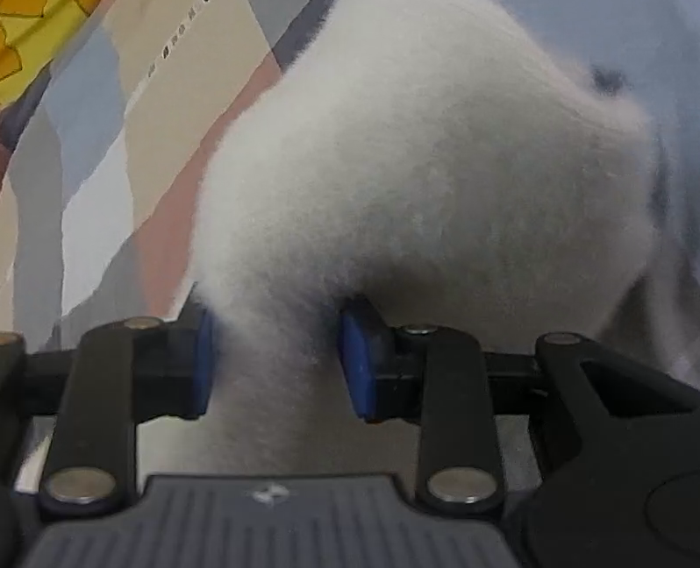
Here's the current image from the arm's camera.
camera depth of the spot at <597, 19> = 0.306 meters
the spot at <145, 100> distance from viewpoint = 0.733 meters
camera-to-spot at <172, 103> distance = 0.671 meters
